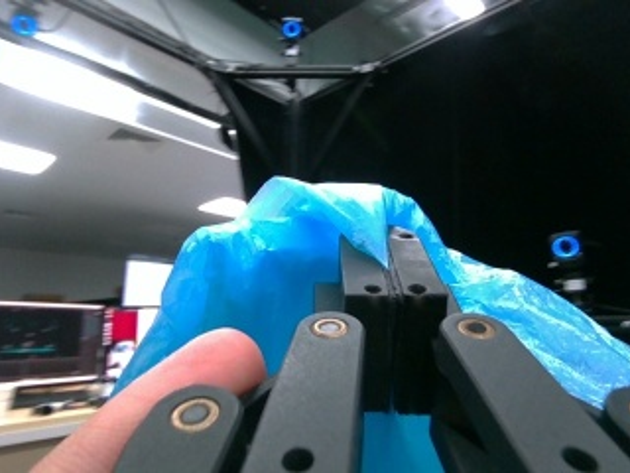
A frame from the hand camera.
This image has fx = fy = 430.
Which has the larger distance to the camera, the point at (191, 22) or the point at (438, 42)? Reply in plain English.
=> Given the point at (191, 22) and the point at (438, 42), the farther one from the lens is the point at (191, 22).
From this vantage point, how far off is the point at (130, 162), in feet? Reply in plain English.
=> The point at (130, 162) has a depth from the camera of 14.8 feet.
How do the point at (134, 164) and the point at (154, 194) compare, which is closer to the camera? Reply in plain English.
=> Between the point at (154, 194) and the point at (134, 164), the nearer to the camera turns out to be the point at (134, 164).
